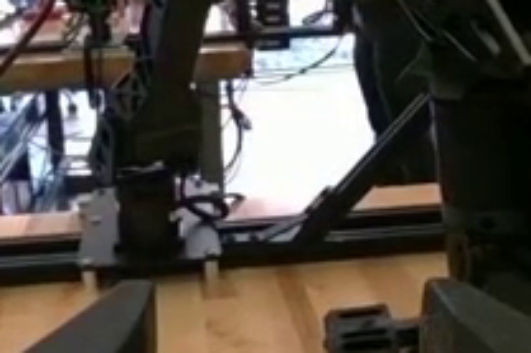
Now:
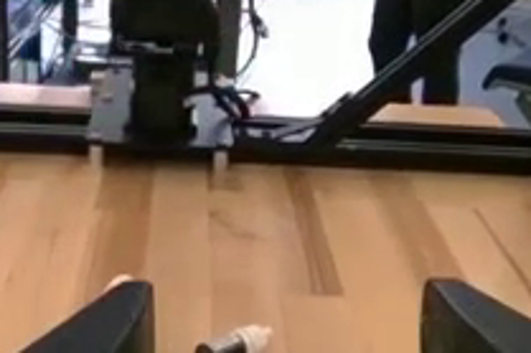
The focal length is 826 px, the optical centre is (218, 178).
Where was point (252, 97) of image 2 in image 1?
[237, 200]
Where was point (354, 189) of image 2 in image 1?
[346, 280]
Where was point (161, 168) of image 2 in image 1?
[154, 284]
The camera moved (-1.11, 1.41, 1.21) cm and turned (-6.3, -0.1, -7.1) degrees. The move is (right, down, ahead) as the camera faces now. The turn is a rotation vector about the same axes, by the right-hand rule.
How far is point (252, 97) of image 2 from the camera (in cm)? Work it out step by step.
Same point in image 1: (237, 200)
Lens distortion: small
With the camera's turn undone = (237, 200) rotated by (6.3, 0.1, 7.1) degrees = (241, 112)
Parallax in y = 112 − 97 = 15 px
Pixels from centre = 112 − 178 = -66 px
Depth = (focal length × move down − pixels from centre × move ahead) / parallax = (826 × 1.41 − (-66) × 1.21) / 15 = (1164.66 − (-79.86)) / 15 = 1244.52 / 15 = 83.0 cm
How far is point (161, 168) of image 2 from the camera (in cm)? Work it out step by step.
Same point in image 1: (154, 284)
Lens distortion: small
With the camera's turn undone = (154, 284) rotated by (6.3, 0.1, 7.1) degrees = (149, 184)
Parallax in y = 184 − 168 = 16 px
Pixels from centre = 184 − 178 = 6 px
Depth = (focal length × move down − pixels from centre × move ahead) / parallax = (826 × 1.41 − 6 × 1.21) / 16 = (1164.66 − 7.26) / 16 = 1157.4 / 16 = 72.3 cm
